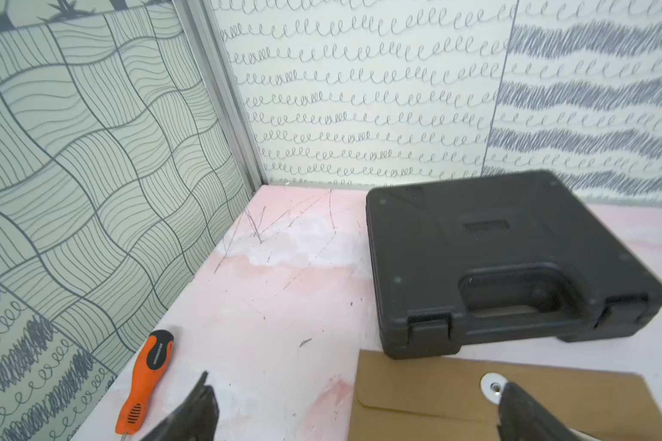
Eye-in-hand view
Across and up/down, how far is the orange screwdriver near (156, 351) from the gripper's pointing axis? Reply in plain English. The sideways and vertical offset from the gripper's axis to the orange screwdriver near (156, 351) is 19.7 centimetres to the left and 13.2 centimetres down.
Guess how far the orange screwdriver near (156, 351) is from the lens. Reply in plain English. Relative to the camera, the orange screwdriver sits at a depth of 28.3 centimetres.
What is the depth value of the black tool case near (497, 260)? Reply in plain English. Relative to the camera, the black tool case sits at a depth of 26.1 centimetres.
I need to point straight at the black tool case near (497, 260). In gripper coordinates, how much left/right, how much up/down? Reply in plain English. Aligning the claw with the black tool case near (497, 260) in the end effector's frame takes 12.5 centimetres to the right and 4.6 centimetres down.
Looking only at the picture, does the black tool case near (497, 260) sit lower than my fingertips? No.
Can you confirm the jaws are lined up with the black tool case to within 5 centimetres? no
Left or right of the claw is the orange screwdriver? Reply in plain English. The orange screwdriver lies to the gripper's left.
